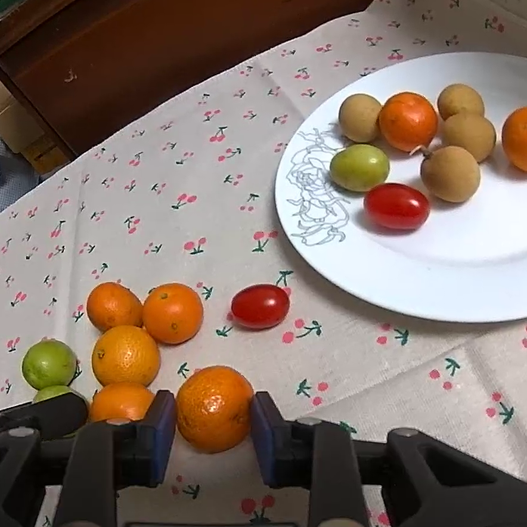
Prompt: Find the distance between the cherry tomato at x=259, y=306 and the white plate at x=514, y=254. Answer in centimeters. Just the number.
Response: 11.4

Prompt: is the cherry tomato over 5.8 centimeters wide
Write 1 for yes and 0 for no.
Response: 0

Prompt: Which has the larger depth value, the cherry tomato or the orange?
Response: cherry tomato

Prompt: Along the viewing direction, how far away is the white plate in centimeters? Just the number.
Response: 15.3

